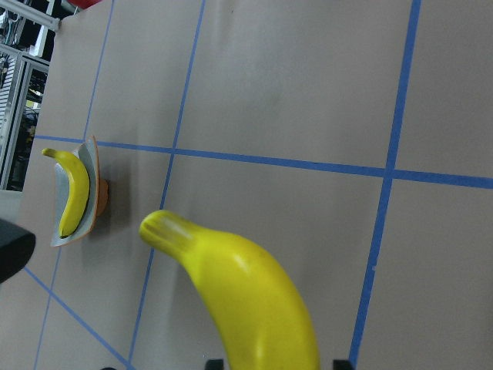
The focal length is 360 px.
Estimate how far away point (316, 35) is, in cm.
47.9
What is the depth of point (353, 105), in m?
0.427
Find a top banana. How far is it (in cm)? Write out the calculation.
Pixel: (256, 306)
Edges: (208, 309), (276, 263)
Size in the image = √((276 − 208)² + (309 − 263)²) = 82 px
Actual size ≈ 3.5 cm
Distance = focal length × actual size ÷ size in the image = 360 × 3.5 ÷ 82 = 15.4 cm
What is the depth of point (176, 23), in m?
0.717
